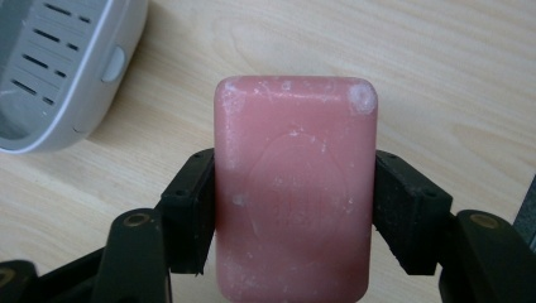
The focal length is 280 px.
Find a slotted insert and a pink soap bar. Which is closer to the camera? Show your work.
Slotted insert: at (43, 47), depth ≈ 15.9 cm
Pink soap bar: at (295, 123), depth ≈ 8.1 cm
Compare the depths: 8.1 < 15.9
Closer to the camera: pink soap bar
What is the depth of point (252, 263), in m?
0.085
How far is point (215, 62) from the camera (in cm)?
18.2
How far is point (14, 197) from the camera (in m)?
0.190
